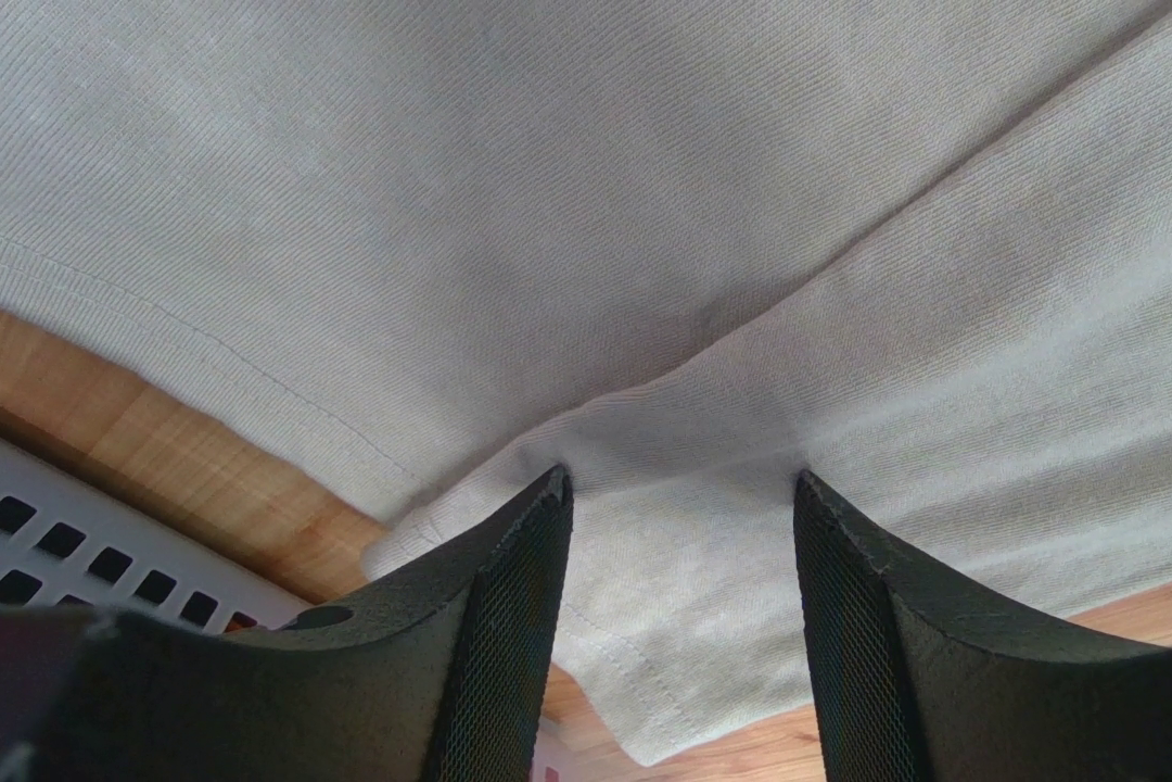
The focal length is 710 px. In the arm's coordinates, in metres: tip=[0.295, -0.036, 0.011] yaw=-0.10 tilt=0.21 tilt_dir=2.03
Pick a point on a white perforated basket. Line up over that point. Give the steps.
White perforated basket: pixel (74, 550)
Going straight down, the gripper lands at: (682, 481)
Offset right in the image ≈ -0.132 m
Offset up in the image ≈ -0.016 m
Image right, in the arm's axes = (cos(yaw), sin(yaw)) = (cos(-0.10), sin(-0.10)) = (0.995, -0.100)
Image up, in the arm's axes = (-sin(yaw), cos(yaw)) = (0.100, 0.995)
Move = offset right * image right + offset up * image up = -0.132 * (0.995, -0.100) + (-0.016) * (0.100, 0.995) = (-0.133, -0.003) m
Goal = tip + move = (0.295, -0.036) + (-0.133, -0.003) = (0.162, -0.039) m
Length of the move = sqrt((-0.133)^2 + (-0.003)^2) = 0.133 m
Lined up already (within 0.02 m)? 0.133 >= 0.02, so no
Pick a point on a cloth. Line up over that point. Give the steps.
Cloth: pixel (928, 248)
Going straight down, the gripper lands at: (682, 481)
Offset right in the image ≈ 0.038 m
Offset up in the image ≈ 0.058 m
Image right, in the arm's axes = (cos(yaw), sin(yaw)) = (cos(-0.10), sin(-0.10)) = (0.995, -0.100)
Image up, in the arm's axes = (-sin(yaw), cos(yaw)) = (0.100, 0.995)
Move = offset right * image right + offset up * image up = 0.038 * (0.995, -0.100) + 0.058 * (0.100, 0.995) = (0.044, 0.054) m
Goal = tip + move = (0.295, -0.036) + (0.044, 0.054) = (0.339, 0.018) m
Length of the move = sqrt(0.044^2 + 0.054^2) = 0.070 m
Lined up already (within 0.02 m)? 0.070 >= 0.02, so no
